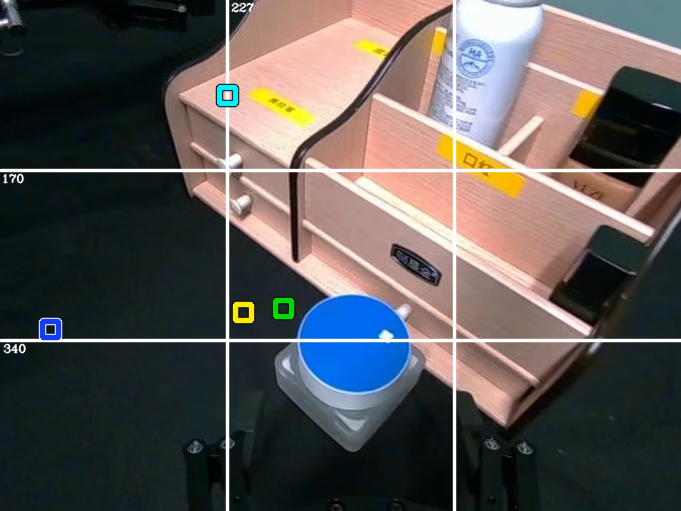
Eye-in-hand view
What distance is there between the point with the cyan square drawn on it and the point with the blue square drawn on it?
About 7.1 in.
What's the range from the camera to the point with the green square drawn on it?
About 11.4 in.
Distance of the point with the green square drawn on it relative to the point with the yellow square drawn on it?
About 1.0 in.
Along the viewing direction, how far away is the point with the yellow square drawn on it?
About 11.3 in.
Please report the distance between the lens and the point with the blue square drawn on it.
About 10.6 in.
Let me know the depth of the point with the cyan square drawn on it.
About 11.6 in.
